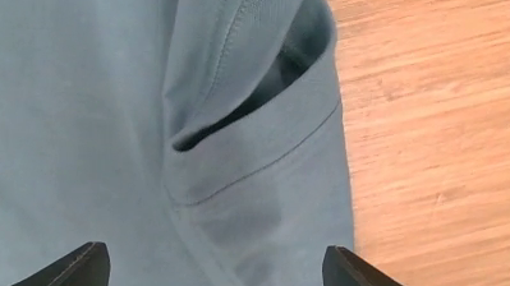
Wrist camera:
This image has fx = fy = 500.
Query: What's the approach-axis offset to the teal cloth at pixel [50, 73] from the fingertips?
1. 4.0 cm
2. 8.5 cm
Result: 2
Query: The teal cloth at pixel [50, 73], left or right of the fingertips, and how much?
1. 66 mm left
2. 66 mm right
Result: 1
